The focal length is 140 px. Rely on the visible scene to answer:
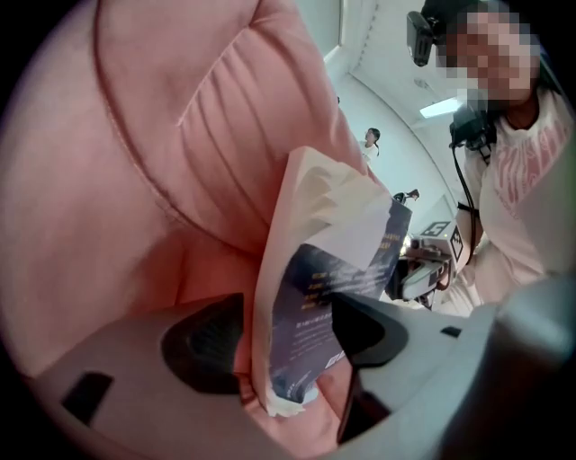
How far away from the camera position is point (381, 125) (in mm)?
2310

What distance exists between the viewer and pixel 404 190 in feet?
9.06

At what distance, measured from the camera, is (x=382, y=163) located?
2.69 m
